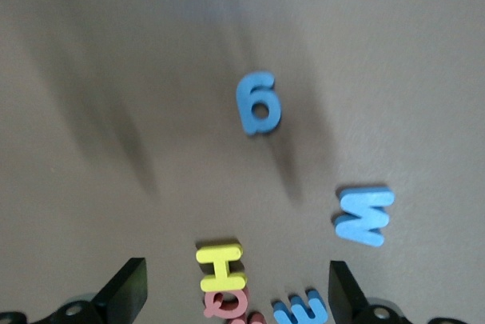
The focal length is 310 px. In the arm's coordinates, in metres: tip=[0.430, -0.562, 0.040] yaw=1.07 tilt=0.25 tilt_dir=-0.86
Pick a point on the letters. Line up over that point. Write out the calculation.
Letters: at (300, 317)
Going straight down, the gripper lands at: (249, 228)
Gap right in the picture ~ 0.036 m
Gap up in the picture ~ -0.068 m
Picture right, in the arm's axes = (cos(yaw), sin(yaw)) = (cos(1.07), sin(1.07)) = (0.480, 0.877)
Picture up, in the arm's axes = (-sin(yaw), cos(yaw)) = (-0.877, 0.480)
Move = gap right * picture right + gap up * picture up = 0.036 * (0.480, 0.877) + (-0.068) * (-0.877, 0.480) = (0.077, -0.001) m
New position = tip + move = (0.430, -0.562) + (0.077, -0.001) = (0.507, -0.563) m
Distance to move = sqrt(0.077**2 + (-0.001)**2) = 0.077 m
Lined up to begin with (within 0.02 m)? 0.077 >= 0.02, so no
